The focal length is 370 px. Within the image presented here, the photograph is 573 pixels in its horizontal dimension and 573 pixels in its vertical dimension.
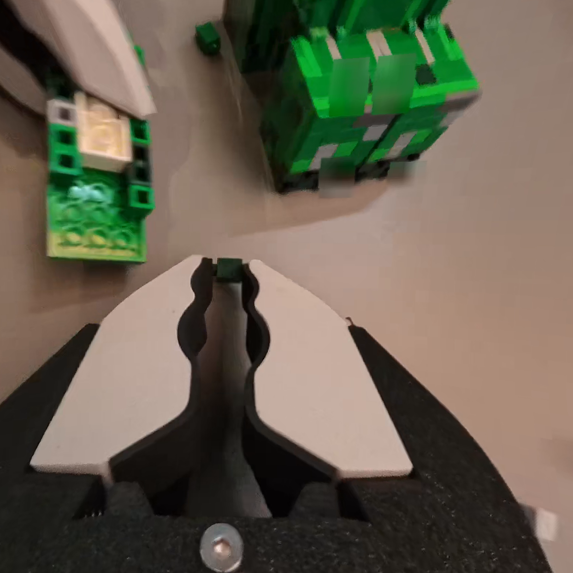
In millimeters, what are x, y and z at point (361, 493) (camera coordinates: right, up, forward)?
(11, -33, 62)

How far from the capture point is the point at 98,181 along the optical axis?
121 millimetres

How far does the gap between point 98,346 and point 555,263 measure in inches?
8.39

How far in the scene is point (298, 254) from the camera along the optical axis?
0.540 feet

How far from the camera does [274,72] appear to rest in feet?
0.610

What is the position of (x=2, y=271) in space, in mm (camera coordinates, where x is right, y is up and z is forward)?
(-108, 6, 125)

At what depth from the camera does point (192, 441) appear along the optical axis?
6.8cm

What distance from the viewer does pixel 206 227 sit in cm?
15.5

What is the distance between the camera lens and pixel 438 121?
0.155 meters

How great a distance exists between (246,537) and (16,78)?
0.165m

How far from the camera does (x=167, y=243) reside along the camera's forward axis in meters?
0.148

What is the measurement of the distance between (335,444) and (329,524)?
16 millimetres

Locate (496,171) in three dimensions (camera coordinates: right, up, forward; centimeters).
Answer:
(10.2, 5.8, 21.0)

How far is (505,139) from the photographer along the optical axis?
0.715 feet

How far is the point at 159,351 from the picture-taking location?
82mm
